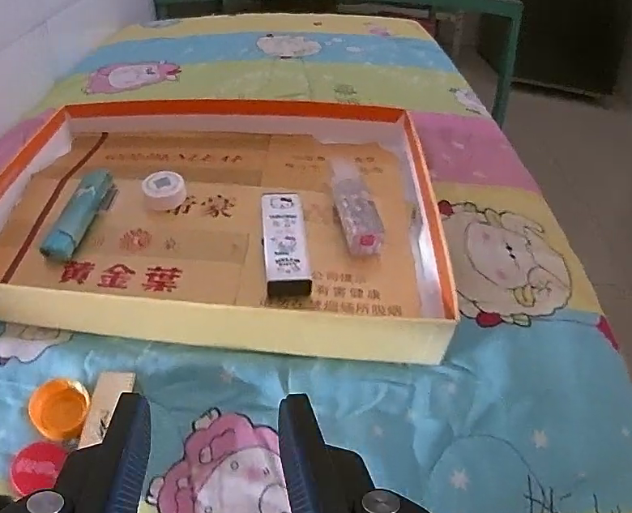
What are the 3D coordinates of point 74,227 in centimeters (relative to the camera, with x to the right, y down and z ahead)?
(-15.1, -2.0, 29.0)

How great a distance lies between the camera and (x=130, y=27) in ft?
2.365

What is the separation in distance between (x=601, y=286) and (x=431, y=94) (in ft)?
2.781

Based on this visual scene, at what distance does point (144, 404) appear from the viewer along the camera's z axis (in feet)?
0.358

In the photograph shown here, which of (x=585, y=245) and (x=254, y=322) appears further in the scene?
(x=585, y=245)

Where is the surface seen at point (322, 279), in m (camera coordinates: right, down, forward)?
(0.004, 0.013, 0.286)

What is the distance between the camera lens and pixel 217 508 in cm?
18.4

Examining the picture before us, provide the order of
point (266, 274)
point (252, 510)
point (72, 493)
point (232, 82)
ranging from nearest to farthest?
point (72, 493) → point (252, 510) → point (266, 274) → point (232, 82)

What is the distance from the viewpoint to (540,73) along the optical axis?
1.916m

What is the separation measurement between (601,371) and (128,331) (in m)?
0.262

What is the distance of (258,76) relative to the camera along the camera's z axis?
52.4 centimetres

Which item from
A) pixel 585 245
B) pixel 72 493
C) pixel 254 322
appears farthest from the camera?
pixel 585 245

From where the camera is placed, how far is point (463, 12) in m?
2.008

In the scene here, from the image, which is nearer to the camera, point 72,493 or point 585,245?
point 72,493

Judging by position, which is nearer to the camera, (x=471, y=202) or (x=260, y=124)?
(x=471, y=202)

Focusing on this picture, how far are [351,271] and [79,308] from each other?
15.2cm

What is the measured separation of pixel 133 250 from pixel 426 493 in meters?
0.218

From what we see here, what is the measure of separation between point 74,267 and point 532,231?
31.0cm

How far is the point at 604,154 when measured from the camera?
1599mm

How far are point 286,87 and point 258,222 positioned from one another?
23.7 cm

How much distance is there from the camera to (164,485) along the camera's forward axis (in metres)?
0.188

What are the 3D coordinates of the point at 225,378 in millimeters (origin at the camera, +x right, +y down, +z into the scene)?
(-42, 58, 230)

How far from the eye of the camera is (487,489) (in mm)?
196
